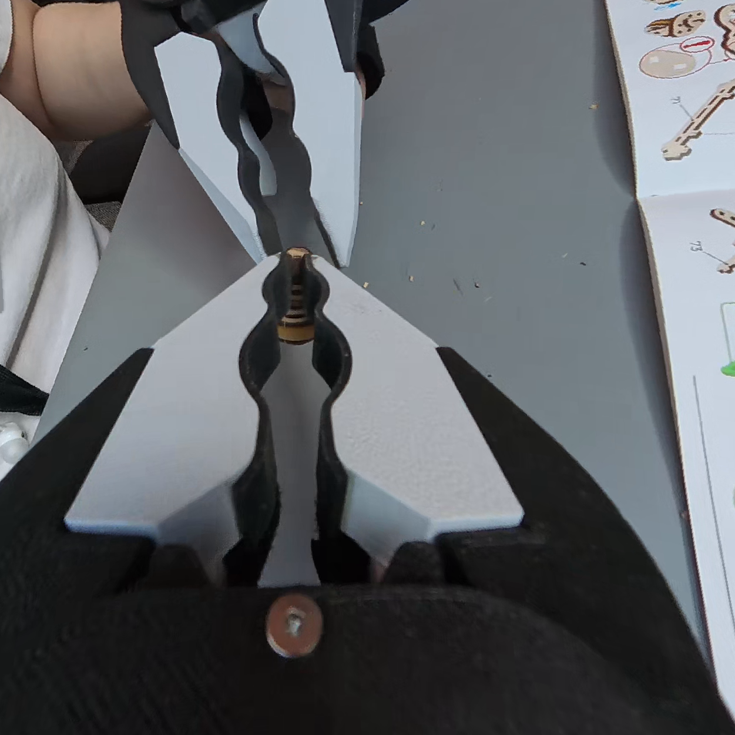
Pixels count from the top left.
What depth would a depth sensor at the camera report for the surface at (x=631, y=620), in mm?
Roughly 64 millimeters
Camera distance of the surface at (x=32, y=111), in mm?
Roughly 297 millimeters
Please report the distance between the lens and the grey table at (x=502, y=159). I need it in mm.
Roughly 205 millimeters
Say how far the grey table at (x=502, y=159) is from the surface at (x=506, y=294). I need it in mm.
Roughly 67 millimeters
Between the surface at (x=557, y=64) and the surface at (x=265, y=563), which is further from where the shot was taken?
The surface at (x=557, y=64)
